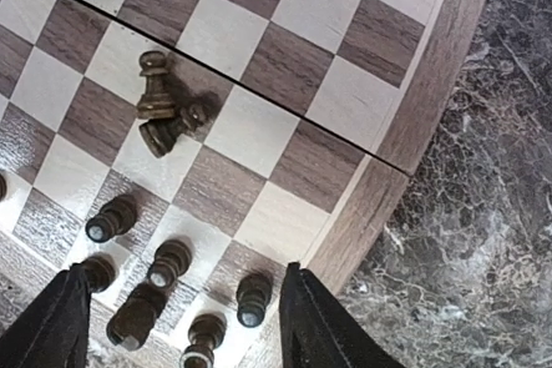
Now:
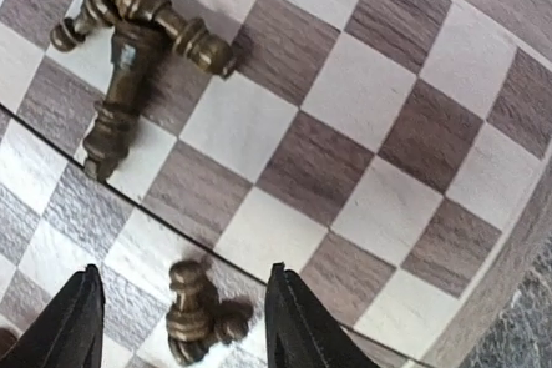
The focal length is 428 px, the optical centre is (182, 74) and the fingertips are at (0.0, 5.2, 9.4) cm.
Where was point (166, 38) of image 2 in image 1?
out of view
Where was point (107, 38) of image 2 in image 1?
out of view
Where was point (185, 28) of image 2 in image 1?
out of view
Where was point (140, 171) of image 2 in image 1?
out of view
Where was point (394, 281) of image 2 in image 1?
[334, 67]
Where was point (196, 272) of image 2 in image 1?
[161, 56]
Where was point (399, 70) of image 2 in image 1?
out of view
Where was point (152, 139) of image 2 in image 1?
out of view
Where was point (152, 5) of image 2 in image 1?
out of view
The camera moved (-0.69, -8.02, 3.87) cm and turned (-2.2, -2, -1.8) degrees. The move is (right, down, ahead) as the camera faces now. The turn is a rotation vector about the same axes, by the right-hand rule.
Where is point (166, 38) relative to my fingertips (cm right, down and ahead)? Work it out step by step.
In image 1: out of view, so can't triangulate
Depth ≈ 13.8 cm
Right of the camera = (x - centre x) × depth / focal length = (166 - 182) × 13.8 / 428 = -0.5 cm
Down from the camera = (y - centre y) × depth / focal length = (38 - 74) × 13.8 / 428 = -1.2 cm
From the fingertips = (right, down, depth) - fingertips = (-0.5, -1.2, 13.8) - (0.0, 5.2, 9.4) = (-0.5, -6.4, 4.4) cm
Between the fingers? no
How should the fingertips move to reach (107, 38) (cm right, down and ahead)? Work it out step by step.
In image 1: out of view, so can't triangulate
Depth ≈ 15.5 cm
Right of the camera = (x - centre x) × depth / focal length = (107 - 182) × 15.5 / 428 = -2.7 cm
Down from the camera = (y - centre y) × depth / focal length = (38 - 74) × 15.5 / 428 = -1.3 cm
From the fingertips = (right, down, depth) - fingertips = (-2.7, -1.3, 15.5) - (0.0, 5.2, 9.4) = (-2.7, -6.5, 6.1) cm
Between the fingers? no
